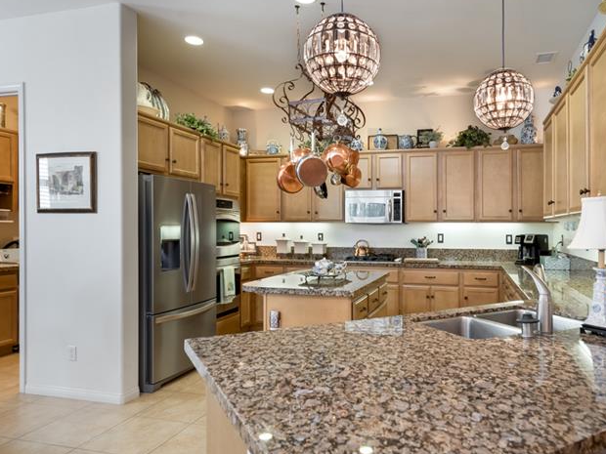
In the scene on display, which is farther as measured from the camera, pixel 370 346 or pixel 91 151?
pixel 91 151

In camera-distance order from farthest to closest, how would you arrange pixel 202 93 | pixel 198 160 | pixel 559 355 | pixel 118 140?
pixel 202 93, pixel 198 160, pixel 118 140, pixel 559 355

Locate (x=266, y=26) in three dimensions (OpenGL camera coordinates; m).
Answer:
(-0.30, 1.69, -3.47)

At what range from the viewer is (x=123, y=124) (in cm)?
321

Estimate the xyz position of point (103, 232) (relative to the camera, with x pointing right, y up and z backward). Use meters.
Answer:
(-1.52, -0.05, -3.24)

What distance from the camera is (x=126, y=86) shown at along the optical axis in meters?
3.26

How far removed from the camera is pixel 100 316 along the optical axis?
128 inches

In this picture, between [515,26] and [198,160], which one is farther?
[198,160]

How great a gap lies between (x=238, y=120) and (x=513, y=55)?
3794 millimetres

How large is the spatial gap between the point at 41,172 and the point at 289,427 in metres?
3.40

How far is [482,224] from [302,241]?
2.44 metres

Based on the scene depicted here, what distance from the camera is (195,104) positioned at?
17.3ft

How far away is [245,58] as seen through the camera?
415cm

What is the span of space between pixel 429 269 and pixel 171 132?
318cm

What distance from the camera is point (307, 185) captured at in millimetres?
2802

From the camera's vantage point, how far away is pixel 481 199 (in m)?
4.82

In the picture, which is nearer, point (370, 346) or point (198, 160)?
point (370, 346)

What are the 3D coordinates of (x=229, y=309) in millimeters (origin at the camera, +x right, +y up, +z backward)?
(-833, -943, -4712)

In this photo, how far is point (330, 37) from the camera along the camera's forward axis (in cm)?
185

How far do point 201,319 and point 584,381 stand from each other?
350 cm

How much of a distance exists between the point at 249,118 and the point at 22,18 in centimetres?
301

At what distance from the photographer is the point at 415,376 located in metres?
1.07

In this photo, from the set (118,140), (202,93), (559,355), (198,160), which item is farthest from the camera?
(202,93)
